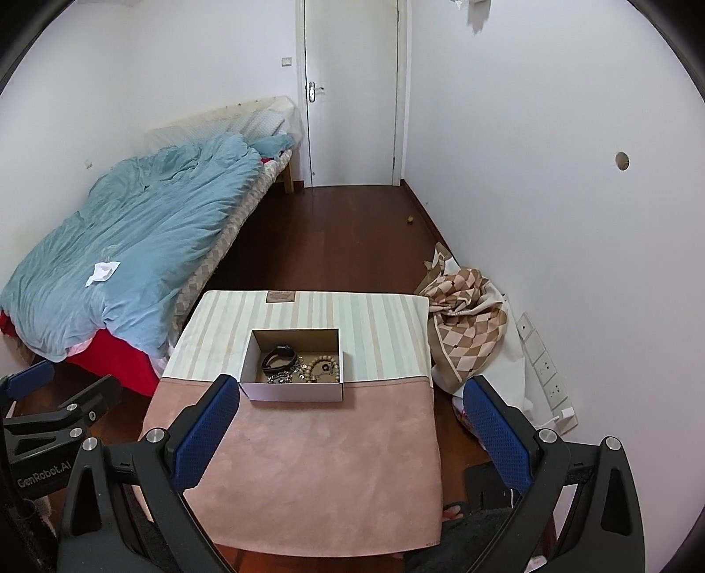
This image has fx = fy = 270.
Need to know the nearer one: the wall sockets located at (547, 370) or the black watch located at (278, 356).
the black watch
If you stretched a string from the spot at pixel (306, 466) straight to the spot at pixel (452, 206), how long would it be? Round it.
5 feet
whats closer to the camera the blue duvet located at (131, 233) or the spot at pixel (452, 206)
the blue duvet located at (131, 233)
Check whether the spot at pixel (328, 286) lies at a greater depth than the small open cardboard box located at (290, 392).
yes
